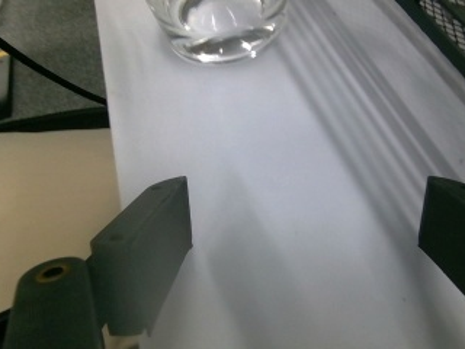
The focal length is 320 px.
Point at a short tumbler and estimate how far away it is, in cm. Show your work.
Location: (218, 31)
Edge pixels: (164, 31), (279, 31)
Apparent span = 279 - 164 = 115 px
Real span ≈ 6.0 cm
Distance = focal length * real span / apparent span = 320 * 6.0 / 115 = 16.7 cm
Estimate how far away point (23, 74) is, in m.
1.125
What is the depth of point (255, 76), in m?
0.149
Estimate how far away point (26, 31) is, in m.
1.227
